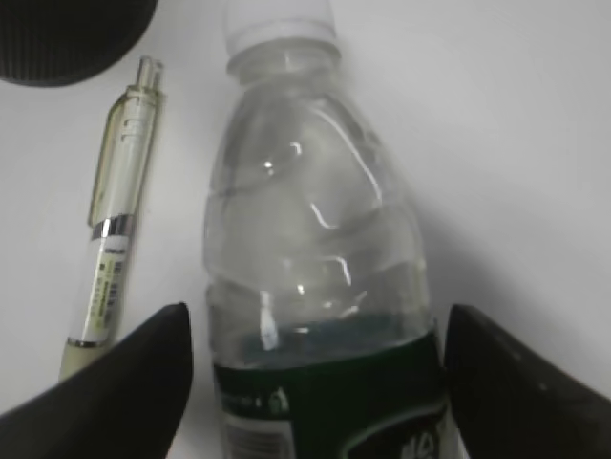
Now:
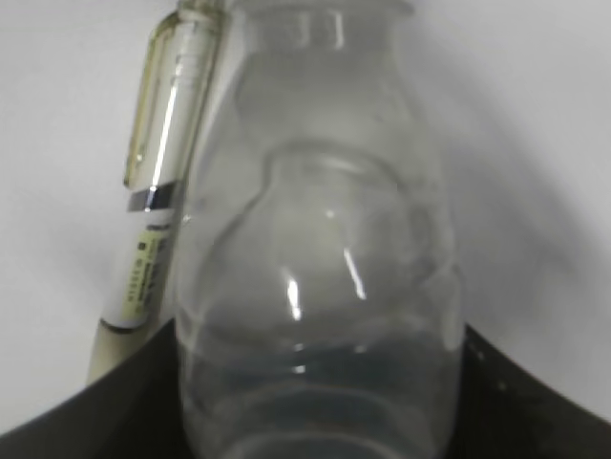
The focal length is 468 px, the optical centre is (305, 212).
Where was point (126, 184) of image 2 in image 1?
[89, 223]
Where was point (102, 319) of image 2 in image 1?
[69, 338]
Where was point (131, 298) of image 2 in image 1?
[93, 313]
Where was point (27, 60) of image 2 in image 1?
[18, 142]
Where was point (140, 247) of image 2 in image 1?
[100, 267]
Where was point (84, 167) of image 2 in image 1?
[58, 215]
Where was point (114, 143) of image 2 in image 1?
[81, 194]
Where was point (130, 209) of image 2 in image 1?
[91, 239]
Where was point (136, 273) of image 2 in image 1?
[97, 290]
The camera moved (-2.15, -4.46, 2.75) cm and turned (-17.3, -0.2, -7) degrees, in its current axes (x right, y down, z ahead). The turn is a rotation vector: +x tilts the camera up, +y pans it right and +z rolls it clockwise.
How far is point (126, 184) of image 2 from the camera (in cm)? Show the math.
Same point in image 1: (89, 223)
Lens distortion: small
Corrected for the turn = (89, 223) rotated by (17.3, 0.2, 7) degrees = (90, 50)
Disparity in y = 50 - 184 = -134 px
Pixels from centre = 50 - 212 = -162 px
Depth = (focal length · move down - pixels from centre · move ahead) / disparity = (468 · (-4.46) - (-162) · 2.75) / (-134) = (-2087.28 - (-445.5)) / (-134) = -1641.78 / (-134) = 12.3 cm
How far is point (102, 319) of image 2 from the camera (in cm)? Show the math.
Same point in image 1: (69, 338)
Lens distortion: small
Corrected for the turn = (69, 338) rotated by (17.3, 0.2, 7) degrees = (72, 165)
Disparity in y = 165 - 319 = -154 px
Pixels from centre = 165 - 212 = -47 px
Depth = (focal length · move down - pixels from centre · move ahead) / disparity = (468 · (-4.46) - (-47) · 2.75) / (-154) = (-2087.28 - (-129.25)) / (-154) = -1958.03 / (-154) = 12.7 cm
